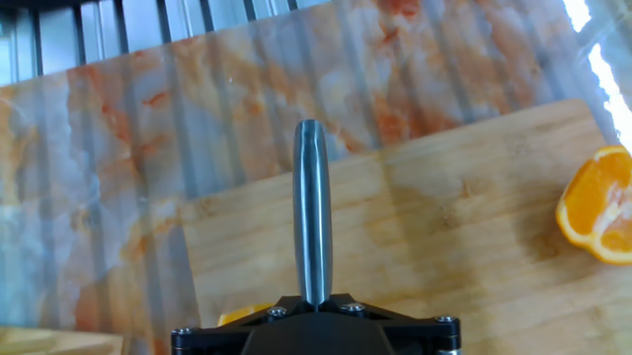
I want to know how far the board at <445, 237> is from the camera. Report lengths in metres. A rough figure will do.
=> Approximately 0.33 m.
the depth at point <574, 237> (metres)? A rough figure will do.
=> 0.30 m from the camera.
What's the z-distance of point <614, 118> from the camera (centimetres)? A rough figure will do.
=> I'd estimate 37 cm.
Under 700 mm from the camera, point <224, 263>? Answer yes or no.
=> Yes.
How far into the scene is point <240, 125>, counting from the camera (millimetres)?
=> About 386 mm from the camera.
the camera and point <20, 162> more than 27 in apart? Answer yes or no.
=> No.
